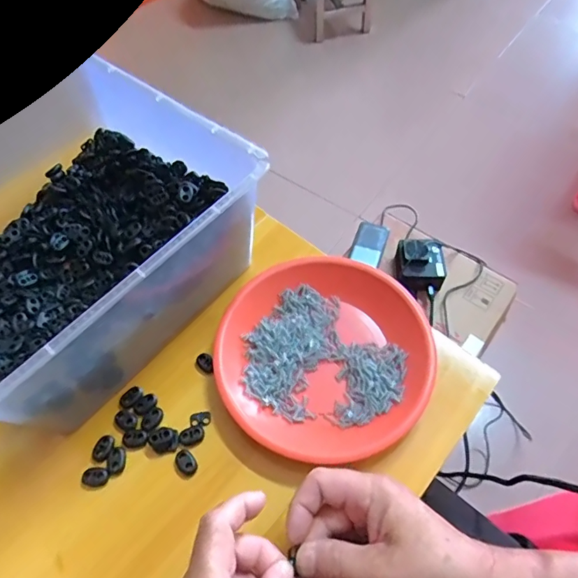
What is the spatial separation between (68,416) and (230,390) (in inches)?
6.02

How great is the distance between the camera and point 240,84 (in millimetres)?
2215

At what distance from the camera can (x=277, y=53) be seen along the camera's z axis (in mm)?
1975

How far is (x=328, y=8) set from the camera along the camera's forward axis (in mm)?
1548

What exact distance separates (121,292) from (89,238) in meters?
0.209

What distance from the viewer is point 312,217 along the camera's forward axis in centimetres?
122.2

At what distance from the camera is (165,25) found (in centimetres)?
203.4

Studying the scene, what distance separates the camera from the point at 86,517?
1.263ft

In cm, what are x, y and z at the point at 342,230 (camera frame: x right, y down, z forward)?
(14.2, -15.3, 121.2)

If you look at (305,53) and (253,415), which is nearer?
(253,415)

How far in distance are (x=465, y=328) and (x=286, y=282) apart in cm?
40.7

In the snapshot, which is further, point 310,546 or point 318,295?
point 318,295

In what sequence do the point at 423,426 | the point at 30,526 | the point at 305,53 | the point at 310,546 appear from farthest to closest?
the point at 305,53
the point at 423,426
the point at 30,526
the point at 310,546

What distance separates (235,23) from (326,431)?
78.09 inches

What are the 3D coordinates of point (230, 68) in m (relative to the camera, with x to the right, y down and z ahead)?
(-0.273, -1.041, 2.152)

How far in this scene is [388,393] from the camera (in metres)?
0.409

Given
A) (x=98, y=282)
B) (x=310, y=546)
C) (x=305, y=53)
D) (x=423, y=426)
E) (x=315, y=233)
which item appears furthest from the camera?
(x=305, y=53)

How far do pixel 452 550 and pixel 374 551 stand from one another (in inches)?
1.84

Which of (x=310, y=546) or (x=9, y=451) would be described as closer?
(x=310, y=546)

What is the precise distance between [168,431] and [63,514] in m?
0.102

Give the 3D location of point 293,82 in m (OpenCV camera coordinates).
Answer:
(0.020, -0.948, 2.089)

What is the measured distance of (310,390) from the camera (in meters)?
0.428

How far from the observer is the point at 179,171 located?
1.612 feet
